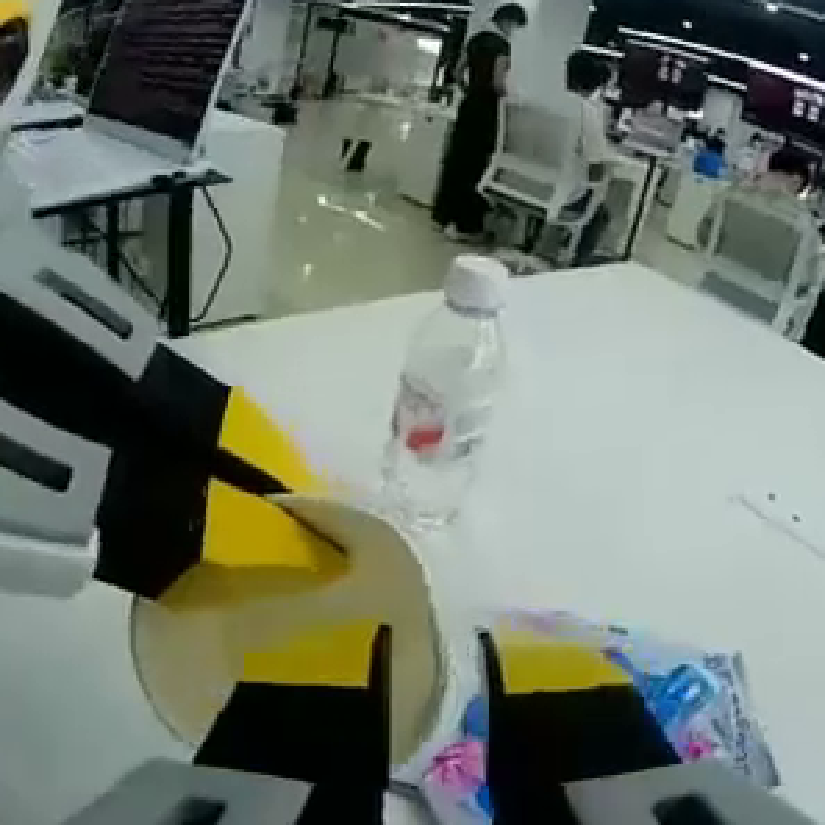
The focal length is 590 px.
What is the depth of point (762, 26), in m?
4.446
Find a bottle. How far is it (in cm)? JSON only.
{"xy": [451, 379], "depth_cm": 32.2}
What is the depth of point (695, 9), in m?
4.664
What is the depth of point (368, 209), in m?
4.143
